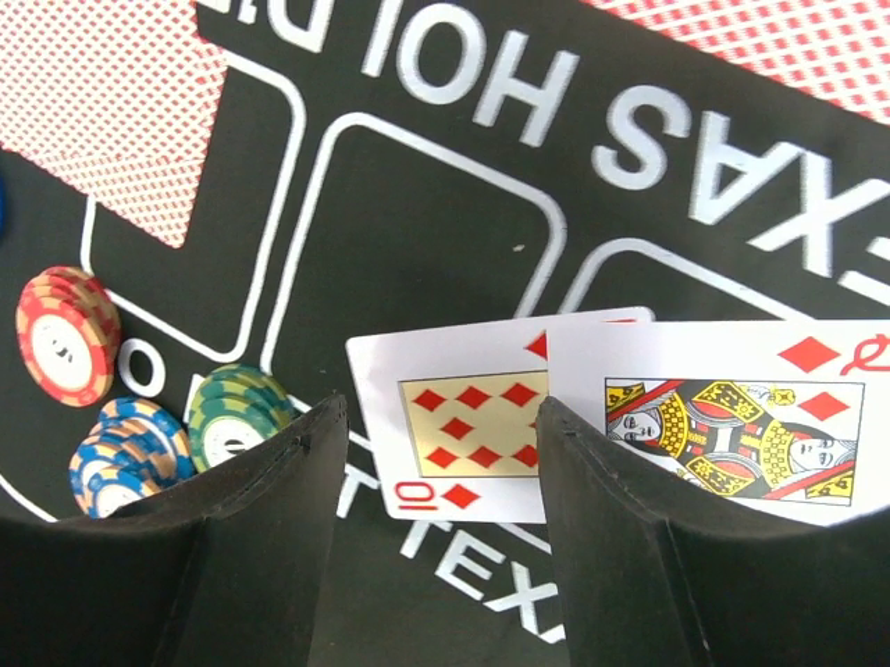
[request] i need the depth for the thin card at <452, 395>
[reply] 16.0 centimetres
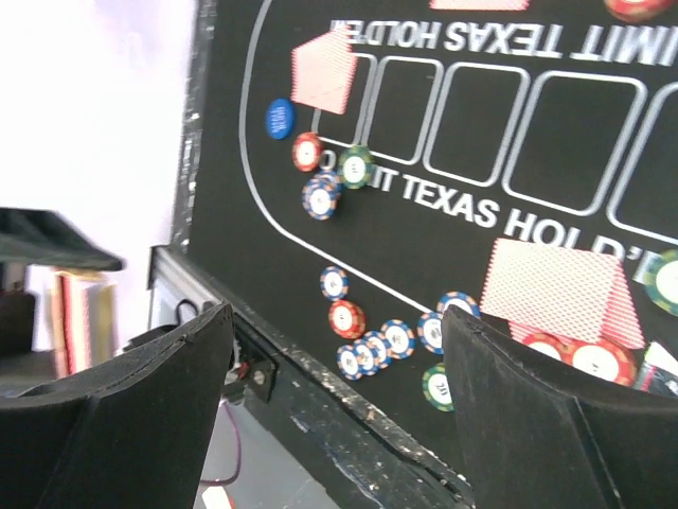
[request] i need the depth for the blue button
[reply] 51.6 centimetres
